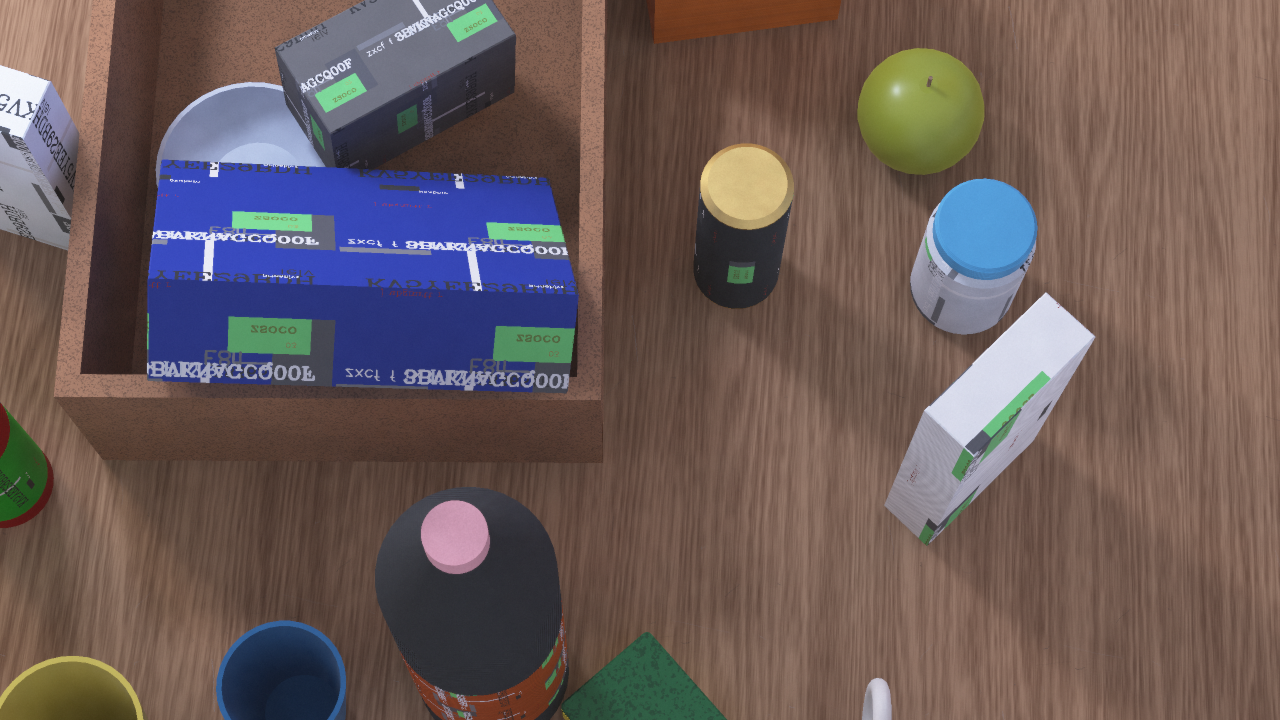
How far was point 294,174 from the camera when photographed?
1257 mm

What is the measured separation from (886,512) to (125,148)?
1.655 ft

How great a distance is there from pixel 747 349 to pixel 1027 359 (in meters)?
0.239

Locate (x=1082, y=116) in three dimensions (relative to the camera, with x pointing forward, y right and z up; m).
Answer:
(1.385, 0.282, 0.155)

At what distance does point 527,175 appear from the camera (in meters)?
1.365

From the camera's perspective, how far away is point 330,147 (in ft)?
4.175

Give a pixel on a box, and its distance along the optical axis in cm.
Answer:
(986, 418), 112.4 cm

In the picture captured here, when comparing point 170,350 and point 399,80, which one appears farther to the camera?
point 399,80

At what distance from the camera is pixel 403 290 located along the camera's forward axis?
114.9cm

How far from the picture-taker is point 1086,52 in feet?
4.595

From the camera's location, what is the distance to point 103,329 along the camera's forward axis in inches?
49.16

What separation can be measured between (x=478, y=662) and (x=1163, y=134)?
611 mm

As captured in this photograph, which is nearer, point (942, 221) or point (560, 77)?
point (942, 221)

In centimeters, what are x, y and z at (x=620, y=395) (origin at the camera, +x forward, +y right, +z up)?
(132.1, -1.2, -2.2)

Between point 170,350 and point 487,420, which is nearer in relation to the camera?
point 170,350

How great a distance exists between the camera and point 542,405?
120.2cm

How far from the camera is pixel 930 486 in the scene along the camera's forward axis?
1.205 metres

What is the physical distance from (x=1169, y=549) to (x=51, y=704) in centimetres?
64.9
